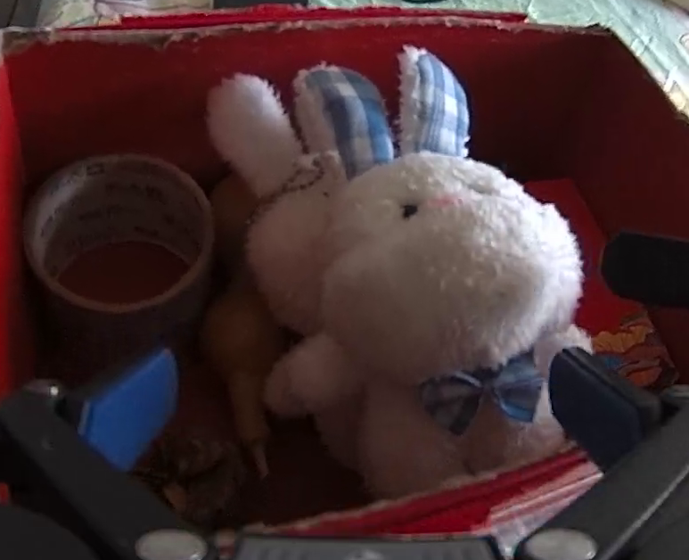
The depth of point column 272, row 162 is 10 inches.
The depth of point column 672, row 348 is 12 inches.
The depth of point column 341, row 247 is 7 inches.
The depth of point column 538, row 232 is 7 inches.
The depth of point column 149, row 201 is 12 inches.
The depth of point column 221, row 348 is 10 inches.
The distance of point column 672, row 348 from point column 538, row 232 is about 6 inches.
